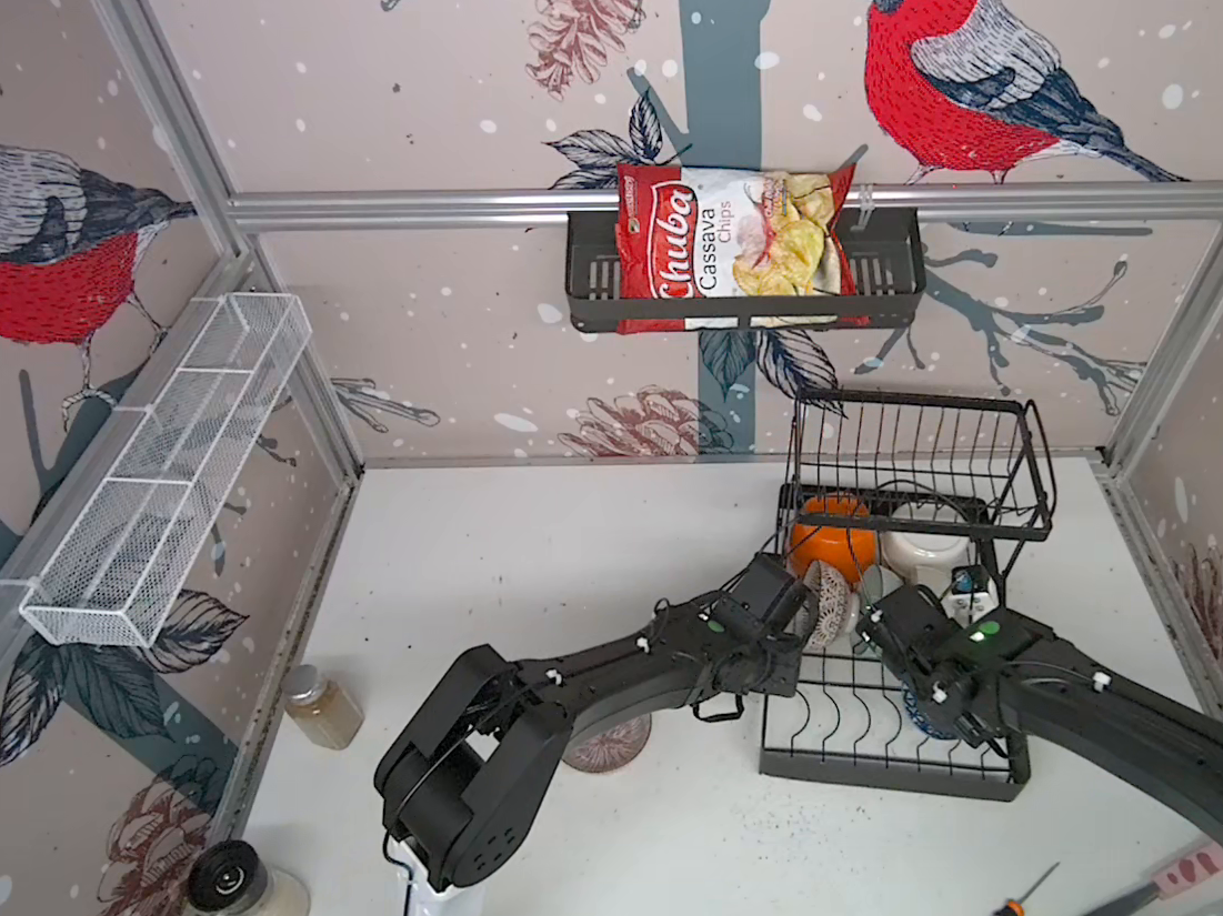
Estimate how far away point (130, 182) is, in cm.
81.2
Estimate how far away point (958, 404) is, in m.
0.944
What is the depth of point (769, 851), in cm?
86.4
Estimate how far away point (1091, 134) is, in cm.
91.4
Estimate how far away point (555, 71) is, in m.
0.867
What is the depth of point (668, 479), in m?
1.258
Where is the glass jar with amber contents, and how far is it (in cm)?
(319, 706), 88.2 cm
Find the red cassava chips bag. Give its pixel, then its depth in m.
(680, 230), 0.882 m
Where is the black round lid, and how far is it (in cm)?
(227, 862), 74.2 cm
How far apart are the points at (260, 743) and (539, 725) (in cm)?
68.3
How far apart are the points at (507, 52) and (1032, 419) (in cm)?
69.7
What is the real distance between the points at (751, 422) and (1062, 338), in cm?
44.9
